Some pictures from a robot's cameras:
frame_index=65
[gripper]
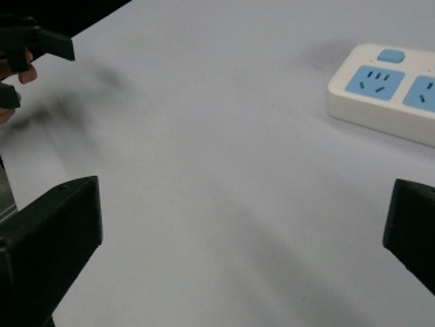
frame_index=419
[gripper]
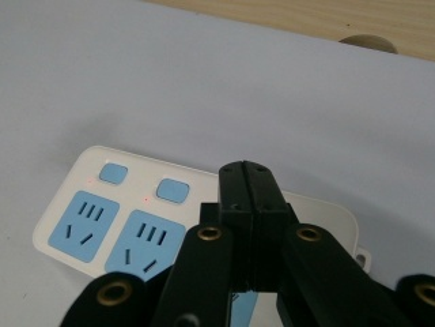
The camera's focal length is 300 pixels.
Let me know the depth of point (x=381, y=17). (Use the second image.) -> about 9.6 inches
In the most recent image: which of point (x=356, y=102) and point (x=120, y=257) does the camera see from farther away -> point (x=356, y=102)
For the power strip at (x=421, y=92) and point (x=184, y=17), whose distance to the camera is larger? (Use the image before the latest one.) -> point (x=184, y=17)
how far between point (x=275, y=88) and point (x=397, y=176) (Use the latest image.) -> about 3.7 inches
